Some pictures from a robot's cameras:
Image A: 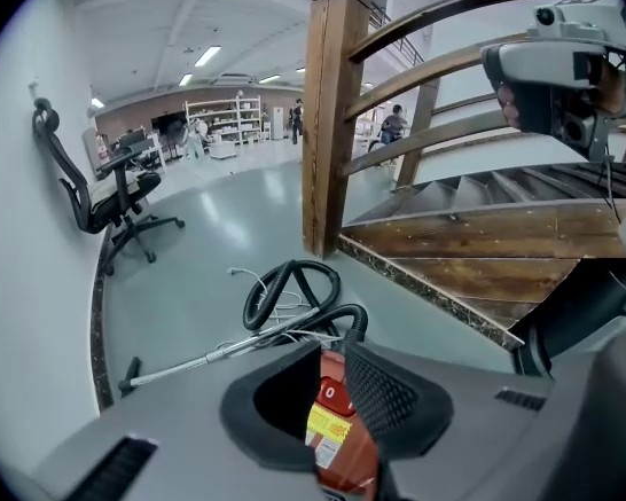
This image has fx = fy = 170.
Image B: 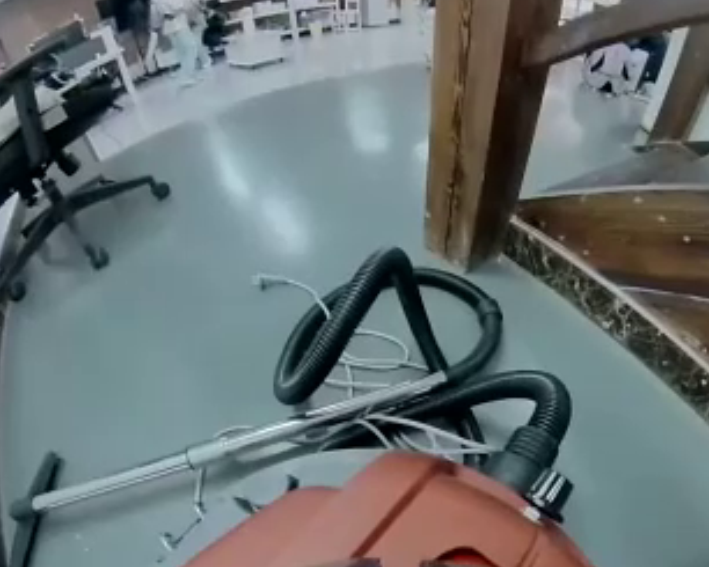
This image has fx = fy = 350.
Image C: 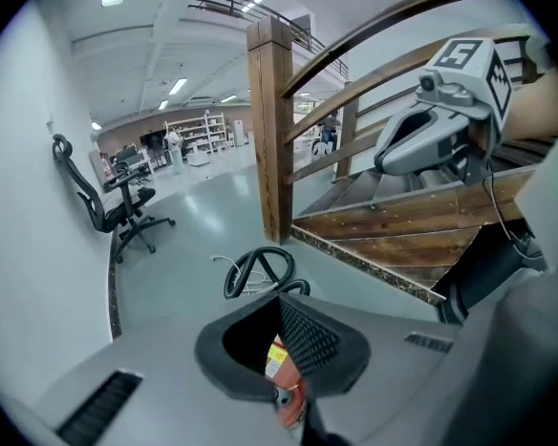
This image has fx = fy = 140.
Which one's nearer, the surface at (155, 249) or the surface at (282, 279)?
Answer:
the surface at (282, 279)
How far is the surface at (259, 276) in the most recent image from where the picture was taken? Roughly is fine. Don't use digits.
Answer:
eighty-four centimetres
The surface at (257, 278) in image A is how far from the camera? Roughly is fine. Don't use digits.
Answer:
eighty-five centimetres
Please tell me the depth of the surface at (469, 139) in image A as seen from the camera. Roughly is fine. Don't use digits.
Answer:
one hundred seven centimetres
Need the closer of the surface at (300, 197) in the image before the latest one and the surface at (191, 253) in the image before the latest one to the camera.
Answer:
the surface at (191, 253) in the image before the latest one
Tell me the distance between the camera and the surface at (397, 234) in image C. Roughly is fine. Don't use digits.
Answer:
sixty centimetres
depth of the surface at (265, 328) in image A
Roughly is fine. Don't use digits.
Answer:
sixty-four centimetres
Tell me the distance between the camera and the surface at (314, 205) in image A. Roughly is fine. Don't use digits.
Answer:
seventy-nine centimetres
